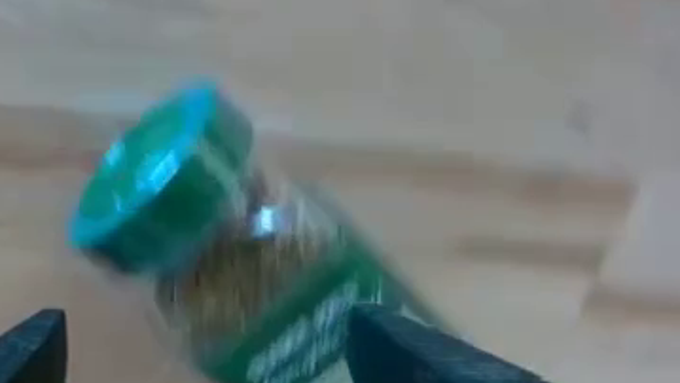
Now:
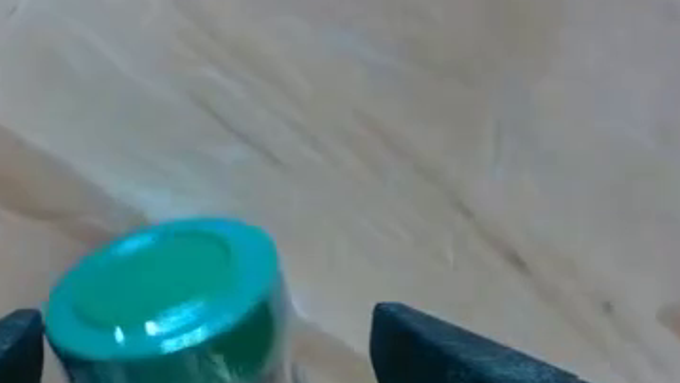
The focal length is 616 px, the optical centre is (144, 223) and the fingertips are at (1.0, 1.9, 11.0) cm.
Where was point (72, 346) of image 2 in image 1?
[91, 236]
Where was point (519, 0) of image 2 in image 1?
out of view
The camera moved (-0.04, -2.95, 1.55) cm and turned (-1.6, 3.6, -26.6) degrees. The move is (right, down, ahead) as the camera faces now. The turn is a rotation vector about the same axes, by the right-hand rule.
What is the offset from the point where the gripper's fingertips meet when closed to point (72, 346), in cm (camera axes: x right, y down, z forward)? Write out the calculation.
Same point in image 1: (91, 236)
Lens distortion: small
With the camera's turn undone = (91, 236) rotated by (1.6, -3.6, 26.6) degrees = (57, 185)
Disparity in y = 185 - 346 = -161 px
Pixels from centre = 185 - 223 = -38 px
Depth = (focal length × move down - pixels from centre × move ahead) / disparity = (616 × (-2.95) - (-38) × 1.55) / (-161) = (-1817.2 - (-58.9)) / (-161) = -1758.3 / (-161) = 10.9 cm
Right of the camera = (x - centre x) × depth / focal length = (72 - 144) × 10.9 / 616 = -1.3 cm
Down from the camera = (y - centre y) × depth / focal length = (346 - 223) × 10.9 / 616 = 2.2 cm
Offset = (right, down, depth) - fingertips = (-1.3, 2.2, 10.9) - (1.0, 1.9, 11.0) = (-2.3, 0.3, -0.1) cm
If I closed now, would that point be between the fingertips? maybe
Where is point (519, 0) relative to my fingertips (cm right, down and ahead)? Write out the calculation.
Same point in image 1: out of view, so can't triangulate
Depth by eye ≈ 10.7 cm
Right of the camera = (x - centre x) × depth / focal length = (519 - 144) × 10.7 / 616 = 6.5 cm
Down from the camera = (y - centre y) × depth / focal length = (0 - 223) × 10.7 / 616 = -3.9 cm
Offset = (right, down, depth) - fingertips = (6.5, -3.9, 10.7) - (1.0, 1.9, 11.0) = (5.5, -5.8, -0.3) cm
If I closed now, would that point be between the fingertips? no
